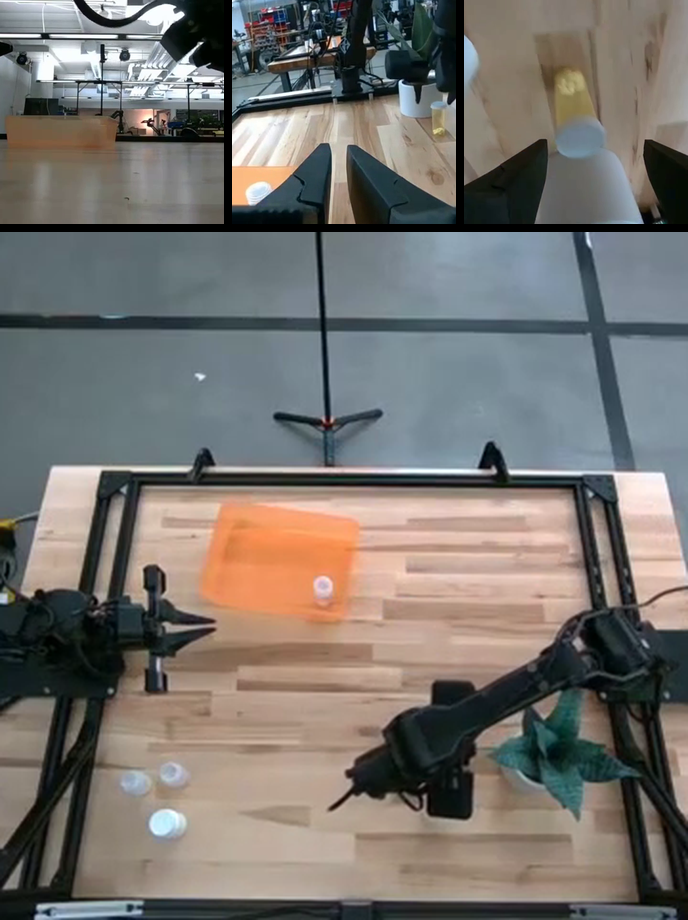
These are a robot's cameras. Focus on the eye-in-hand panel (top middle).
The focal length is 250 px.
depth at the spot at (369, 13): 24 inches
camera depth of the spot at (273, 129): 26 inches
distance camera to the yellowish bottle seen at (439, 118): 19 inches
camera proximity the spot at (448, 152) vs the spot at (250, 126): the spot at (448, 152)
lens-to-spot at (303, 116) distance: 29 inches
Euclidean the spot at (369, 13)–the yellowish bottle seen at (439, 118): 12 inches
